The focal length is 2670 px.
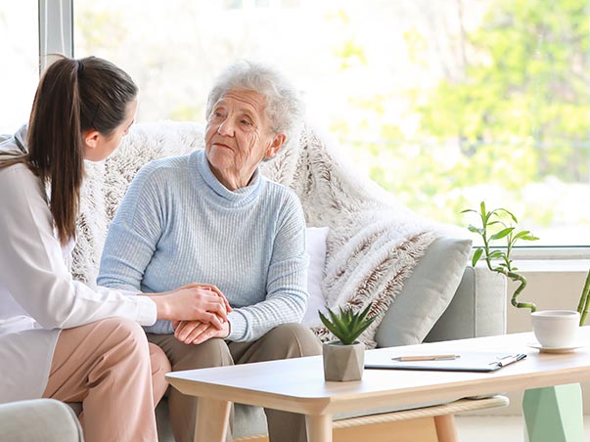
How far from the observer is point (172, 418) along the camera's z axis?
542 centimetres

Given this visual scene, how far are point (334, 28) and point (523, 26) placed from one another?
639 millimetres

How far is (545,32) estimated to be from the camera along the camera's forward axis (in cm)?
900

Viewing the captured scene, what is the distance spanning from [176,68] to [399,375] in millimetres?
4605

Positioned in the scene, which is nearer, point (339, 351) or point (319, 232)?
point (339, 351)

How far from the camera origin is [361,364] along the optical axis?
4357 mm

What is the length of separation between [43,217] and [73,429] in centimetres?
192

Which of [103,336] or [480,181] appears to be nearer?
[103,336]

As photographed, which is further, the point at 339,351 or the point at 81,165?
the point at 81,165

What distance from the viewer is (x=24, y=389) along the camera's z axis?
5.19 m

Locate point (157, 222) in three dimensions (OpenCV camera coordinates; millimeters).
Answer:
(-310, 3, 5990)

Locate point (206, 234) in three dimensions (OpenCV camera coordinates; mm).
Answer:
(-199, 30, 6026)

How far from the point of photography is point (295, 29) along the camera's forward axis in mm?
8961

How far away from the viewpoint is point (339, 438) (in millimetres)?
6036

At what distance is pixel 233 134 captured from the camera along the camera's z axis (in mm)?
6000

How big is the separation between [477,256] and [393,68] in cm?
287

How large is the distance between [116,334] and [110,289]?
413mm

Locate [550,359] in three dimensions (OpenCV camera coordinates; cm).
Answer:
(45, 24, 470)

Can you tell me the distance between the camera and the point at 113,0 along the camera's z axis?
8886 millimetres

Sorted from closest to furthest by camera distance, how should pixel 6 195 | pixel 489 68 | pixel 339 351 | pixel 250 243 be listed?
1. pixel 339 351
2. pixel 6 195
3. pixel 250 243
4. pixel 489 68

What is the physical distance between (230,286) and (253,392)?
1.86 metres

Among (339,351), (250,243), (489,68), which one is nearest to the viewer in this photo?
(339,351)

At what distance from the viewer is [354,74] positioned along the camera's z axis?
355 inches
